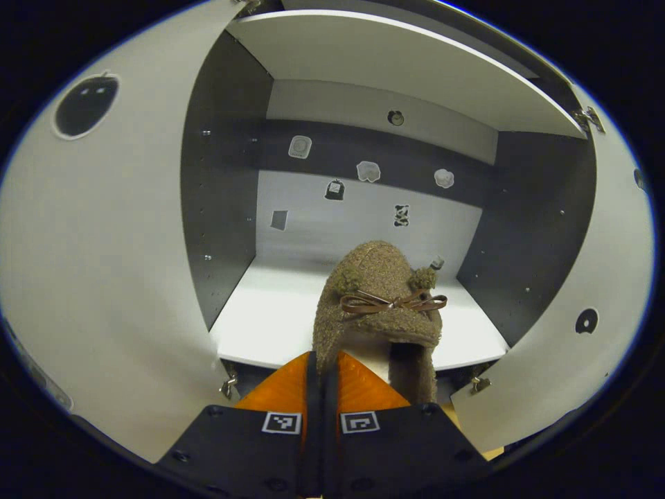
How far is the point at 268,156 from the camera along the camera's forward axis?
372 mm

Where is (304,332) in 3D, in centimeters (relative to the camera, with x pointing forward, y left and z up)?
(29.1, 3.8, -13.3)

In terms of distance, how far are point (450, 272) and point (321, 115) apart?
508 mm

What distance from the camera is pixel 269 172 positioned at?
38.8cm

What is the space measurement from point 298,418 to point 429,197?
1.534 ft

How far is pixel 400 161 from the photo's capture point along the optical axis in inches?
15.28

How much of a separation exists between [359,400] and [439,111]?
51.3 centimetres

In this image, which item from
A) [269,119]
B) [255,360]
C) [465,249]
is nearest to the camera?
[255,360]

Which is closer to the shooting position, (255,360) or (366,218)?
(255,360)

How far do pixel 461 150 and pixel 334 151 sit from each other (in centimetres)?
27.5

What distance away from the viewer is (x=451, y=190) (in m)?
0.417

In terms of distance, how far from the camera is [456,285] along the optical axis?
475 millimetres

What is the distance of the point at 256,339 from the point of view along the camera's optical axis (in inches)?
10.46

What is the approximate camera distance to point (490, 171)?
388mm

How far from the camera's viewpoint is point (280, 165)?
1.256 ft

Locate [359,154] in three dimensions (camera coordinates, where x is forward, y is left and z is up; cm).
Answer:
(38.0, -5.3, 20.3)

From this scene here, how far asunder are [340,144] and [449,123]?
24.3 cm

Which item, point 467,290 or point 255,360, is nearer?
point 255,360

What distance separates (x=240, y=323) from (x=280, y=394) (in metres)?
0.236

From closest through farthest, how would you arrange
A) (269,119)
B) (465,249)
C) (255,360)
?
1. (255,360)
2. (269,119)
3. (465,249)

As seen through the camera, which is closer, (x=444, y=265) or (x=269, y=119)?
(x=269, y=119)

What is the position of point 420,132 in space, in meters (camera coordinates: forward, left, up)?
(0.355, -0.177, 0.262)

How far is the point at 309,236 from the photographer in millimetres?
455
